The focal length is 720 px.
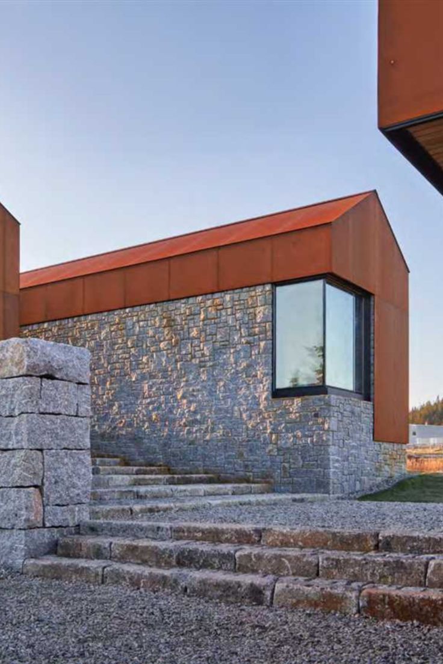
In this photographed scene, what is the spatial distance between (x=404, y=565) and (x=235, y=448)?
7659mm

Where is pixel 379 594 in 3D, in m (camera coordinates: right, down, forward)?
(0.95, 1.57, 4.30)

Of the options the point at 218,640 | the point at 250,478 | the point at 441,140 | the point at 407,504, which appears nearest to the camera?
the point at 218,640

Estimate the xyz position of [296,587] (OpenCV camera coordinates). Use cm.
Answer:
(48, 165, 463)

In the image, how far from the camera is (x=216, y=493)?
10227 millimetres

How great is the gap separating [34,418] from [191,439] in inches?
259

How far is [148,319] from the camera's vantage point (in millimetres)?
13625

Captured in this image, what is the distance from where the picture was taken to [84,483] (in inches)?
263

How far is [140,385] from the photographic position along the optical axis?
1358cm

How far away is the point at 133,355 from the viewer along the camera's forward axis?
13.8 meters

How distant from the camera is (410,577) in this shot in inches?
178

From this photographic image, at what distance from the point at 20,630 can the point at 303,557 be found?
1907mm

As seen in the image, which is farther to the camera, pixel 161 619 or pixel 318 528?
pixel 318 528

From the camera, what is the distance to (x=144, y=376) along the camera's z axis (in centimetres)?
1355

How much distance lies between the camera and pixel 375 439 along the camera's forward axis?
42.2 ft

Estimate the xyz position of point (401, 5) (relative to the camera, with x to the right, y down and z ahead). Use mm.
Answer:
(1229, -2226, 4902)

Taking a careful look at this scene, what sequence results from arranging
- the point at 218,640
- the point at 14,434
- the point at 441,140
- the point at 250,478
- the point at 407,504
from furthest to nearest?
the point at 250,478, the point at 407,504, the point at 14,434, the point at 441,140, the point at 218,640

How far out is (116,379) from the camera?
14.0 meters

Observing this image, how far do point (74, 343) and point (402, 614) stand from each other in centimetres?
1141

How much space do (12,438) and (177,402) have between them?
6763 millimetres

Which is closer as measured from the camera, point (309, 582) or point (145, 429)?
point (309, 582)

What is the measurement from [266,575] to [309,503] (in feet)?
15.3

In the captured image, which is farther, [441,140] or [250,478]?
[250,478]
